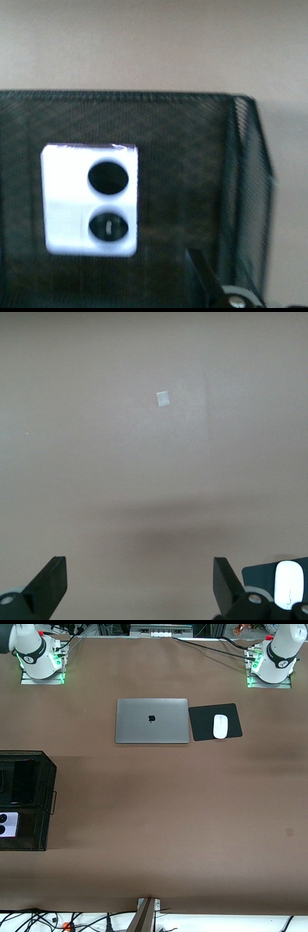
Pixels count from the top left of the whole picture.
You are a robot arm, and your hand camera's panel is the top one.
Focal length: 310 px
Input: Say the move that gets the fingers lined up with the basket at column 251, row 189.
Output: right: 4.5 inches; up: 0.6 inches
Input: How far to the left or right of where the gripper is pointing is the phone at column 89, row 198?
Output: left: 0.5 inches
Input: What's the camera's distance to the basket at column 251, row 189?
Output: 9.4 inches
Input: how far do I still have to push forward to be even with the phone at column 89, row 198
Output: 5.5 inches
